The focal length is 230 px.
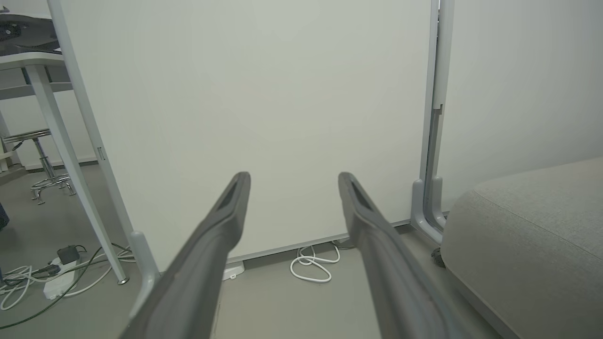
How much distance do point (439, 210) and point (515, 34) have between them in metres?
0.647

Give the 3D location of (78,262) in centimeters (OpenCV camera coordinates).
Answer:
(-94.4, 42.4, 92.4)

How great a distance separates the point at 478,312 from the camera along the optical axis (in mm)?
583

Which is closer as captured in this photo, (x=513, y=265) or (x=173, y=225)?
(x=513, y=265)

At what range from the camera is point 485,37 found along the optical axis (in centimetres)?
70.2

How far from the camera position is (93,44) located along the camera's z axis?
522mm

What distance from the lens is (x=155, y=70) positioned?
0.565m

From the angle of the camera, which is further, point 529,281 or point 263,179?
point 263,179

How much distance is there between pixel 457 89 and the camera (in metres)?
0.742

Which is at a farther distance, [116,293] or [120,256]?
[120,256]

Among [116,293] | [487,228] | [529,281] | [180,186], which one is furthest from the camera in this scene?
[116,293]

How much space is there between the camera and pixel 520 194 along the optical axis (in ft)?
1.542

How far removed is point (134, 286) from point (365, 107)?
100.0 cm

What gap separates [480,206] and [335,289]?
46.3 centimetres

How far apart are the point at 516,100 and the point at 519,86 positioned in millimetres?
46

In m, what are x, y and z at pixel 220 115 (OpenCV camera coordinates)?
(-0.222, -0.129, 0.628)

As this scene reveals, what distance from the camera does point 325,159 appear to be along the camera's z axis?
2.399ft

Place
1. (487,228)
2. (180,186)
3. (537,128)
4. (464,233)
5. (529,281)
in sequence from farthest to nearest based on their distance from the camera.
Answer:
1. (537,128)
2. (180,186)
3. (464,233)
4. (487,228)
5. (529,281)

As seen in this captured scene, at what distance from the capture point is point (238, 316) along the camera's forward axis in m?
0.649

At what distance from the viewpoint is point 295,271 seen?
0.788 metres

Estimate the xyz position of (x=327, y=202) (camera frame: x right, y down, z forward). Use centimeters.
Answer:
(8.8, 13.5, 78.1)

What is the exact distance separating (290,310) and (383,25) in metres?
0.853

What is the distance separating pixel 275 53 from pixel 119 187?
0.571 meters
